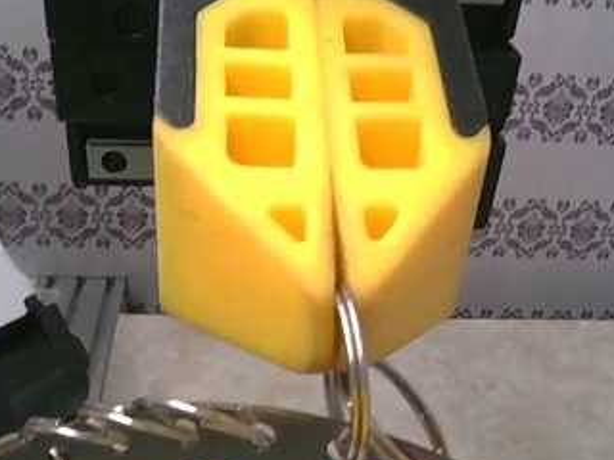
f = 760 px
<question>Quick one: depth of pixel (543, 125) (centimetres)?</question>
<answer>Around 76.4 cm.</answer>
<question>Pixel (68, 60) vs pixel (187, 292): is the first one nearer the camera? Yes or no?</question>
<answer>no</answer>
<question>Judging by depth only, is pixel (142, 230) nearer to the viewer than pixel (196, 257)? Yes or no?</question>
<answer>no</answer>
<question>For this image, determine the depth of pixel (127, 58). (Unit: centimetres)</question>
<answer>The depth is 15.6 cm.</answer>
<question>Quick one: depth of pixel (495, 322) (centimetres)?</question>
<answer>Close to 76.7 cm.</answer>
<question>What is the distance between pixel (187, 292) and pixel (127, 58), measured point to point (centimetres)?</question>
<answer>About 6.4 cm.</answer>
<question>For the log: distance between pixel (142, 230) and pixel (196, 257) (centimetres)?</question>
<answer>I get 66.4 cm.</answer>
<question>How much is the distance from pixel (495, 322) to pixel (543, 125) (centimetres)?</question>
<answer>Close to 20.5 cm.</answer>
